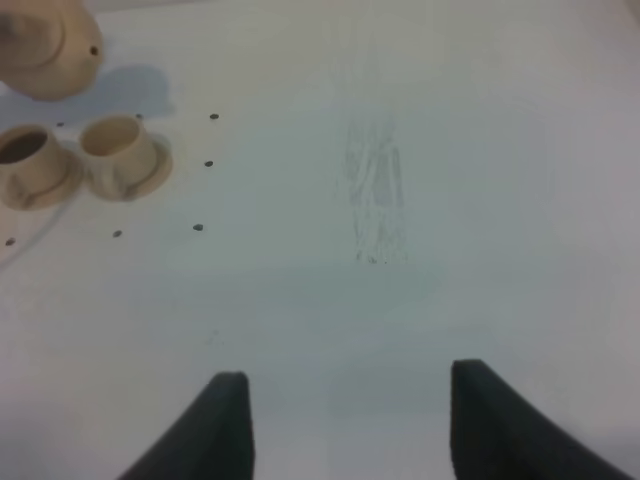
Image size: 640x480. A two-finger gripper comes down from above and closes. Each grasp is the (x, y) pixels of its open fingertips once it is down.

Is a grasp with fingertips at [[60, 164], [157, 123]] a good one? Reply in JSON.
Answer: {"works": false, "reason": "slips"}

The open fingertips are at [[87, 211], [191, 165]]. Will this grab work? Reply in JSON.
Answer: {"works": false, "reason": "slips"}

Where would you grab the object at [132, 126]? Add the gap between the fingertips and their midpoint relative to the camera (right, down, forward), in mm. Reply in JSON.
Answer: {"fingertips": [[77, 180], [166, 144]], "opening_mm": 77, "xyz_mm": [-162, -68, 503]}

